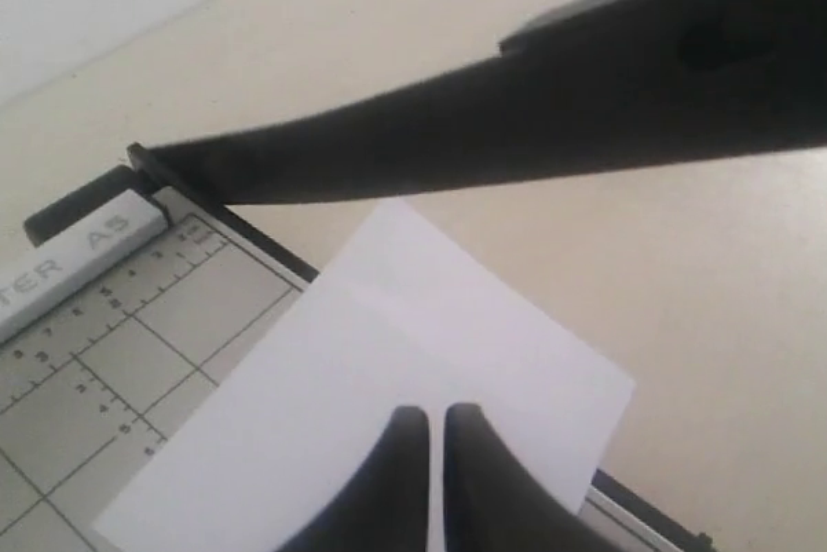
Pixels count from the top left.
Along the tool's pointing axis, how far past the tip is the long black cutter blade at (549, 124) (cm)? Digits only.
2.6
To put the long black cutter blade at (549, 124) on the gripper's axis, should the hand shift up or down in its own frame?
up
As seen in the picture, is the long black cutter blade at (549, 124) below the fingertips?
no
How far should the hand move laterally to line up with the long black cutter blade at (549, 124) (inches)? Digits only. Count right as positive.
0.7
